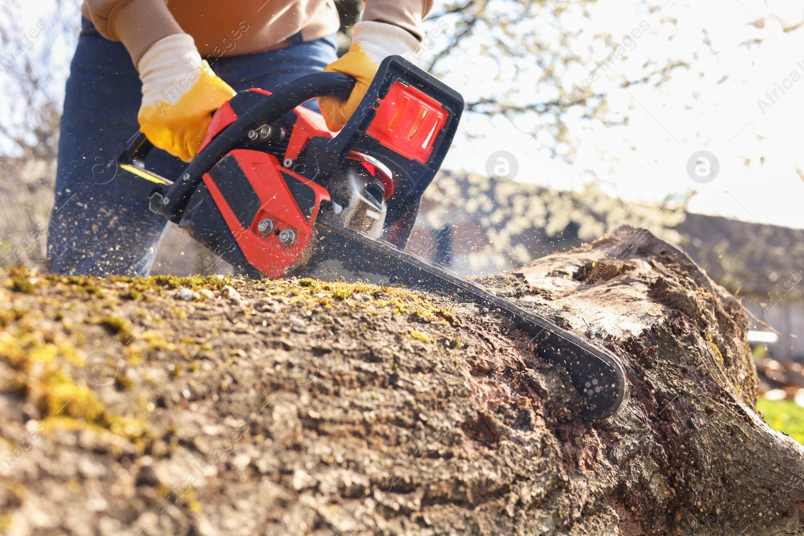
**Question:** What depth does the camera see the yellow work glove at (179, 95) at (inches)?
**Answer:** 27.0 in

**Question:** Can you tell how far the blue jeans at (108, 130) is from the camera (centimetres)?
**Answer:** 85.9 cm

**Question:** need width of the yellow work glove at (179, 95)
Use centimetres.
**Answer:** 13.9 cm

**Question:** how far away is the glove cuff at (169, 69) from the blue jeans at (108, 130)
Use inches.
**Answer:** 8.8 in

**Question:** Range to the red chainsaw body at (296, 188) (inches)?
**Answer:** 24.0 in

